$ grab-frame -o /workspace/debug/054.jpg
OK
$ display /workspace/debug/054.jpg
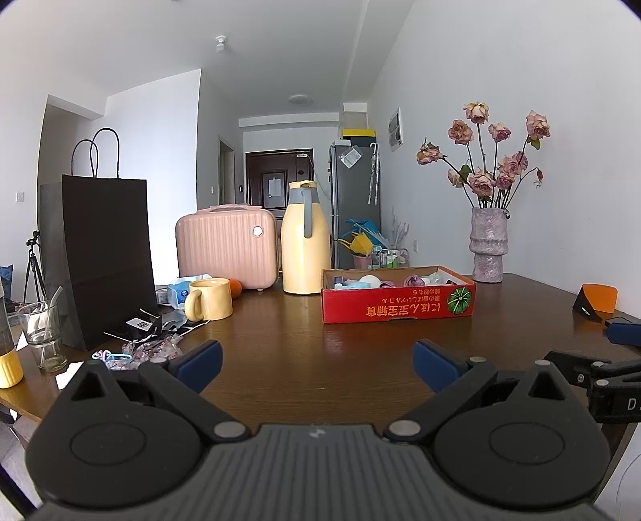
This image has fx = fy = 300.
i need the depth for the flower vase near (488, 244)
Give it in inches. 32.8
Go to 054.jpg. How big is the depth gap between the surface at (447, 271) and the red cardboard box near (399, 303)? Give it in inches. 5.9
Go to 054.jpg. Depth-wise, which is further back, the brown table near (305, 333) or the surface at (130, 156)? surface at (130, 156)
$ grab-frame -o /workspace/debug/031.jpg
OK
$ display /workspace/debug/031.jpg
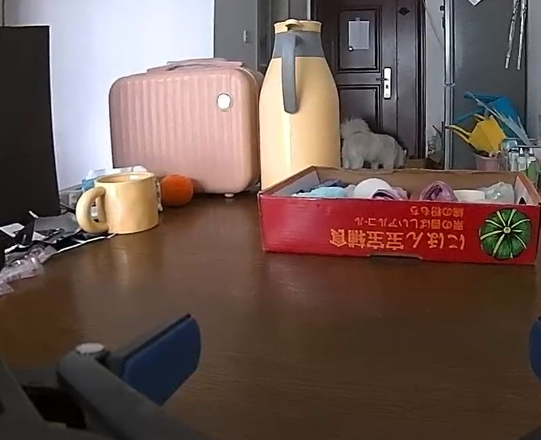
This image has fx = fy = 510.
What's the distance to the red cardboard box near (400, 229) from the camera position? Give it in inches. 21.6
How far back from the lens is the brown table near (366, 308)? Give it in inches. 17.7
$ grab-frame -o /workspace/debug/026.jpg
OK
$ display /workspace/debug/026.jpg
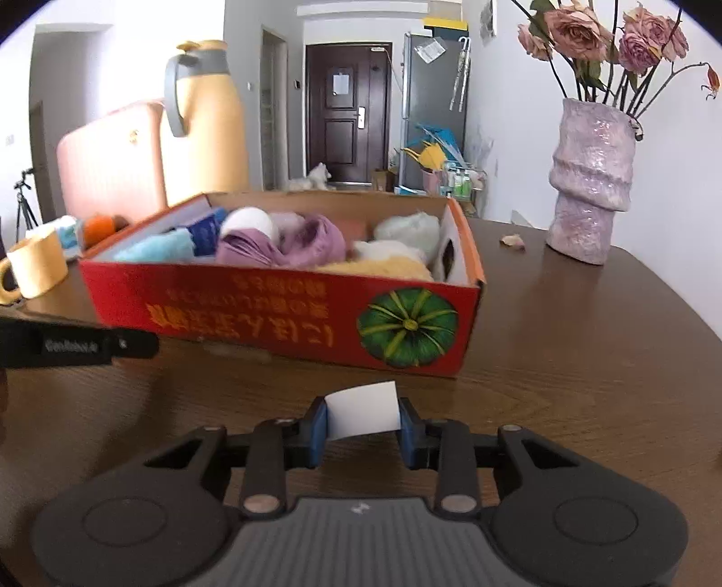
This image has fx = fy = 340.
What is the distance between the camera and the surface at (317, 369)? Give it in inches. 8.7
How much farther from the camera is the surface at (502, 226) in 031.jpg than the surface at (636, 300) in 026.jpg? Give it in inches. 6.9
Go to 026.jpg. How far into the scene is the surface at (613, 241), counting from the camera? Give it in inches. 22.8
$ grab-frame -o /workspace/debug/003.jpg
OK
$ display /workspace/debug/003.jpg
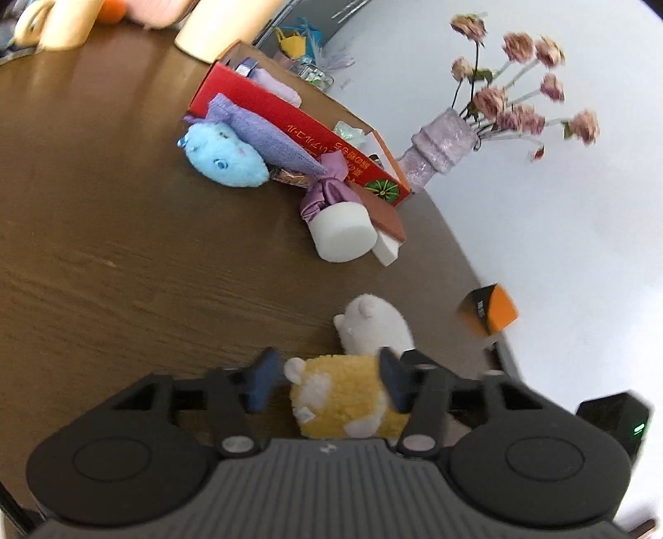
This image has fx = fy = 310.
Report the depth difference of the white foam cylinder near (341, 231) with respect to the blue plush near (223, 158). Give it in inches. 1.7
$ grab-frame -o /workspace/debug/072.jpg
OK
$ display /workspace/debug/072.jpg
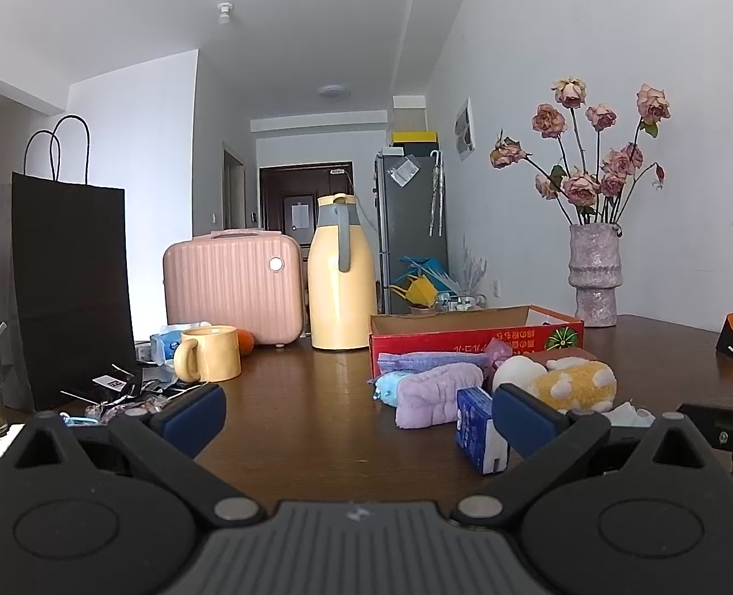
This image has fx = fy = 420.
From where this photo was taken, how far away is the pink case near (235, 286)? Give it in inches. 33.1
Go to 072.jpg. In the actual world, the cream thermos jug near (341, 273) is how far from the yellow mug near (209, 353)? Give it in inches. 12.0
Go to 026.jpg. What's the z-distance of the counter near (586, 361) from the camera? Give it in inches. 9.1
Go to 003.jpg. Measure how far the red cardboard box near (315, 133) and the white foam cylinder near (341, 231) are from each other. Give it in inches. 6.0
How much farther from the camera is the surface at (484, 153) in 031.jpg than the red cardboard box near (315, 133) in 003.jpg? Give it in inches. 96.9
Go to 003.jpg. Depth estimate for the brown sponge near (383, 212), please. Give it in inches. 16.4
